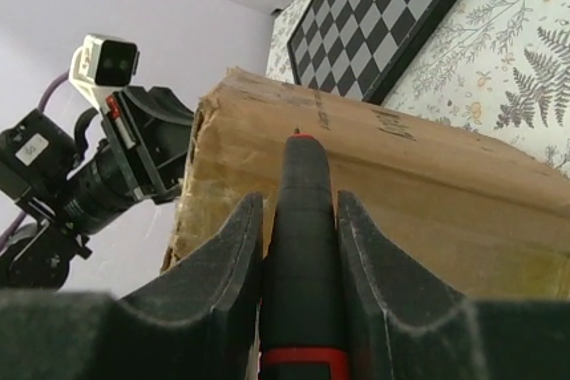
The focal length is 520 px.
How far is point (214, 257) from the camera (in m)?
0.10
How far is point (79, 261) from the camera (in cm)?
81.6
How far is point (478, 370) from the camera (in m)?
0.04
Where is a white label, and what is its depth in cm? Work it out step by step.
Location: (32, 149)
Edge pixels: (20, 161), (44, 138)
Apparent size = √((44 - 20)² + (161 - 138)²) = 33 px
Physical size ≈ 2.7 cm
Distance from the camera = focal length × physical size / apparent size = 520 × 2.7 / 33 = 42.5 cm
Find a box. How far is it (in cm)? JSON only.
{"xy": [486, 215], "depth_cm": 26.2}
